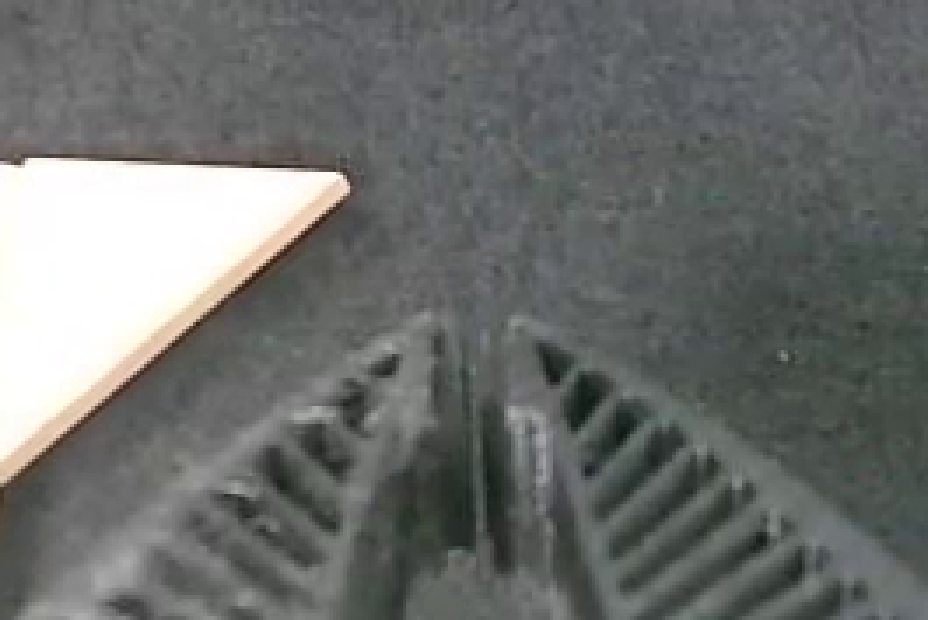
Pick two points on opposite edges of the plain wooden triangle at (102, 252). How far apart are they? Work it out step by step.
Physical span: about 2.6 cm
Edges: (25, 160), (173, 337)
Span in the image = sqrt((173 - 25)^2 + (337 - 160)^2) = 231 px
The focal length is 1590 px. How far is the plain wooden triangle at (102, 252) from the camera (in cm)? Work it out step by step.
Distance = focal length * physical span / span in the image = 1590 * 2.6 / 231 = 17.9 cm
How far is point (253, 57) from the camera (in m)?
0.188
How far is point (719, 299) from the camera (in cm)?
18.4
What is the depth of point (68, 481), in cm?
17.2
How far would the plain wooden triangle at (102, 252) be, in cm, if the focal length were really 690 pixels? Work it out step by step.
Distance = focal length * physical span / span in the image = 690 * 2.6 / 231 = 7.8 cm
